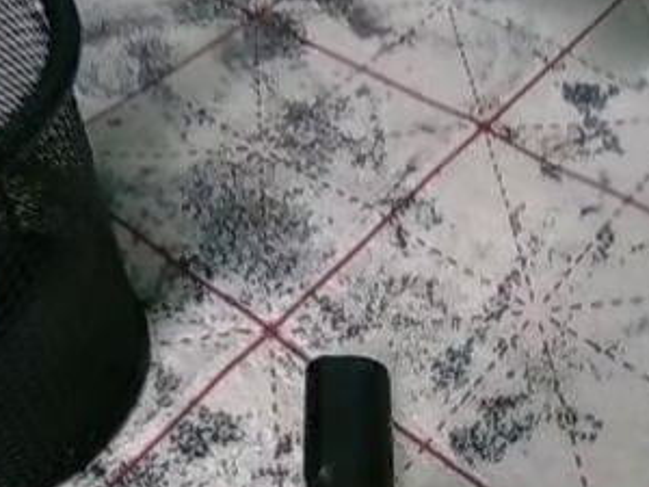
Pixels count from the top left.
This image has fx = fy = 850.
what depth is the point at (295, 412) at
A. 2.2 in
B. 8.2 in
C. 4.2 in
B
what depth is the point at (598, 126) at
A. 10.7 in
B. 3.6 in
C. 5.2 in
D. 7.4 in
A
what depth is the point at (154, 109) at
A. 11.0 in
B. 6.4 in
A
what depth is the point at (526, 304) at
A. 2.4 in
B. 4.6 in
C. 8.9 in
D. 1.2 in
C
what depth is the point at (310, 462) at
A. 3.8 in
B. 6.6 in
B
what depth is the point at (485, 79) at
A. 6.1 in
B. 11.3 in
B
